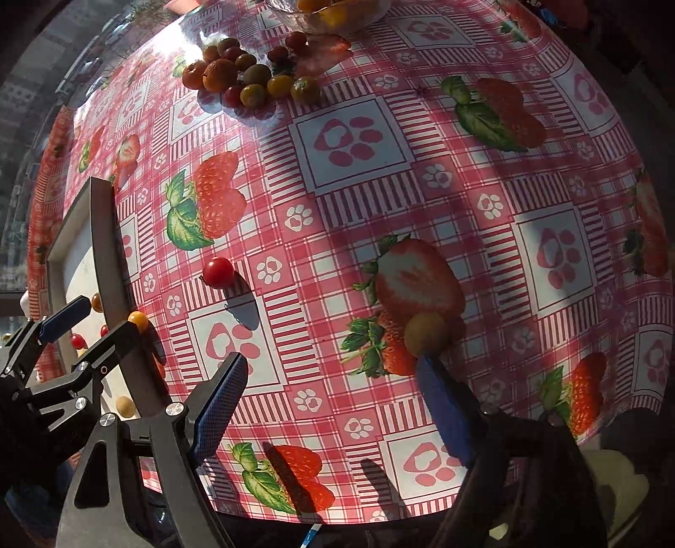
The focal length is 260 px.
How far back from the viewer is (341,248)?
0.526 feet

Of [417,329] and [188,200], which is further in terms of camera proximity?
[188,200]

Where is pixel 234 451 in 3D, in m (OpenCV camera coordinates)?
(-0.082, 0.140, 0.179)

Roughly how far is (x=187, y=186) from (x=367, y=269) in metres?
0.17

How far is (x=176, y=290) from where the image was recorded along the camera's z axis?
0.19m

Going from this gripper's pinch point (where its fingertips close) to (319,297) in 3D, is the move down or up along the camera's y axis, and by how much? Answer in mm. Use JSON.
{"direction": "up", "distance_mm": 31}

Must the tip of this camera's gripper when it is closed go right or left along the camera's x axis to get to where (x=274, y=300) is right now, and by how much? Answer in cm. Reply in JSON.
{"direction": "left", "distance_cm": 3.8}

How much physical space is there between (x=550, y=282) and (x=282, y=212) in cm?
19.3

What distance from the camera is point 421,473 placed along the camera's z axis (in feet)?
0.48

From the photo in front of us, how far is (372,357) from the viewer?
0.16 meters

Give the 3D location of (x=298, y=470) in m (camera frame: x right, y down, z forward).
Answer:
(-0.026, 0.145, 0.168)

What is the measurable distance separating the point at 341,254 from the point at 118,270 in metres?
0.23

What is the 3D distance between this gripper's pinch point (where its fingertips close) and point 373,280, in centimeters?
5.6

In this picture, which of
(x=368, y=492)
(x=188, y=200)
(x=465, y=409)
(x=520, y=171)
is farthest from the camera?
(x=188, y=200)

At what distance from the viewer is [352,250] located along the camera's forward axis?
15.9cm

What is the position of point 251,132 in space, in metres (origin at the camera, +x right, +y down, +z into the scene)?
(-0.064, -0.125, 0.174)

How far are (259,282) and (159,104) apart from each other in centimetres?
27.2

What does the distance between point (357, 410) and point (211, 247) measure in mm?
158

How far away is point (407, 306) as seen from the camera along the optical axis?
0.500ft

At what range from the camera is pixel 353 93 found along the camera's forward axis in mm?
157

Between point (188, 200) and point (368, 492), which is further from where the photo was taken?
point (188, 200)

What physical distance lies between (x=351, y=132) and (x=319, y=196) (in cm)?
5.4

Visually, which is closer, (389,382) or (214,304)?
(389,382)

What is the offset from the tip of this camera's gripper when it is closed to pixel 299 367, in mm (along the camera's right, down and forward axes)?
(-22, 17, 37)

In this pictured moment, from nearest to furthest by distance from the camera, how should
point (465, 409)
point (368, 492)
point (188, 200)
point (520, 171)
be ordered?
point (465, 409)
point (520, 171)
point (368, 492)
point (188, 200)

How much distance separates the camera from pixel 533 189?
0.433 feet

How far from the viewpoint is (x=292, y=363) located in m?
0.17
